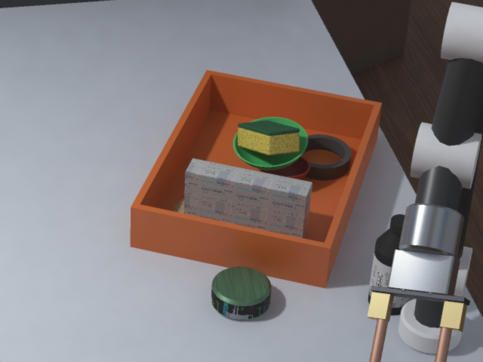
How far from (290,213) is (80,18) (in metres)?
0.75

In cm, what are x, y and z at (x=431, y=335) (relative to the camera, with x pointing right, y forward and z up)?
(26.1, 200.9, -21.3)

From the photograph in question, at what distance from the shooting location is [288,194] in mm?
2153

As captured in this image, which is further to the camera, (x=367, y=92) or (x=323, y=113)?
(x=367, y=92)

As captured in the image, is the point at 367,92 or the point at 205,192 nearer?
the point at 205,192

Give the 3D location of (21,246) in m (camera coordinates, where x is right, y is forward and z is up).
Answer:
(-0.327, 2.172, -0.097)

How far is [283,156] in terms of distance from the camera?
90.89 inches

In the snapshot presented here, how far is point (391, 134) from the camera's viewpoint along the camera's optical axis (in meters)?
3.56

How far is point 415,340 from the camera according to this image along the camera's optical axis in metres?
2.02

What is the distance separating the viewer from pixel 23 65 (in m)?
2.57

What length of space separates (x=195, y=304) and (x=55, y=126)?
496 millimetres

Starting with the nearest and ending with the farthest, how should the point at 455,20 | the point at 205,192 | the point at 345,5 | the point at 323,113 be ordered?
the point at 455,20 < the point at 205,192 < the point at 323,113 < the point at 345,5

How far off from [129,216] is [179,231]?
132 millimetres

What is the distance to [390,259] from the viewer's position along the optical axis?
203.1 centimetres

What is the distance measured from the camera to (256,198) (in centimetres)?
217.3

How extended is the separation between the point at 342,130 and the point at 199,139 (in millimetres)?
239

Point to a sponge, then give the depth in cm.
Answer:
(269,137), 222.8 cm

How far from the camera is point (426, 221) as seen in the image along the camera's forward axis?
1711 mm
